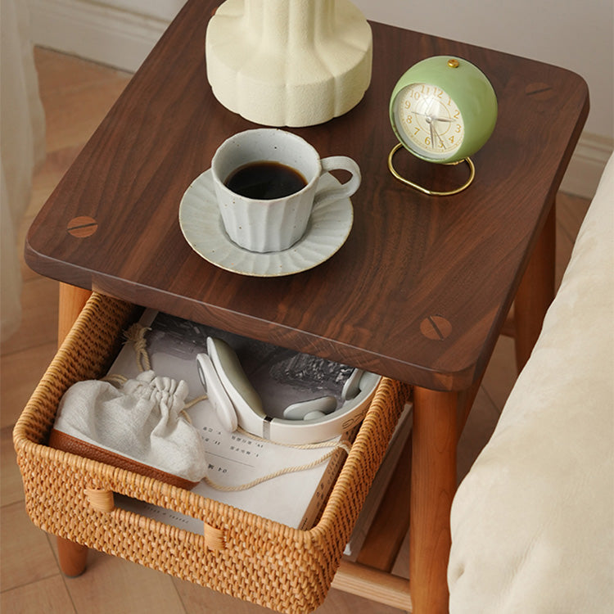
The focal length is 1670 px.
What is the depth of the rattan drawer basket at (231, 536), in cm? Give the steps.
Opposite edges: (29, 397), (363, 504)
Real size ≈ 30.3 cm
Apparent size = √((363 - 29)² + (504 - 397)²) = 351 px
Distance = focal length · real size / apparent size = 1670 · 30.3 / 351 = 144.2 cm
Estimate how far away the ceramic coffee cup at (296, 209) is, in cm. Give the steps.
Opposite edges: (213, 182), (360, 182)
Real size ≈ 12.6 cm
Apparent size = 360 - 213 = 147 px
Distance = focal length · real size / apparent size = 1670 · 12.6 / 147 = 143.1 cm
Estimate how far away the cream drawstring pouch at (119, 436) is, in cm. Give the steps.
Opposite edges: (53, 421), (207, 469)
Real size ≈ 14.1 cm
Apparent size = √((207 - 53)² + (469 - 421)²) = 161 px
Distance = focal length · real size / apparent size = 1670 · 14.1 / 161 = 146.3 cm
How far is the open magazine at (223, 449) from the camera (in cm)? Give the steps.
Opposite edges: (116, 497), (326, 497)
Real size ≈ 19.0 cm
Apparent size = 326 - 116 = 210 px
Distance = focal length · real size / apparent size = 1670 · 19.0 / 210 = 151.1 cm
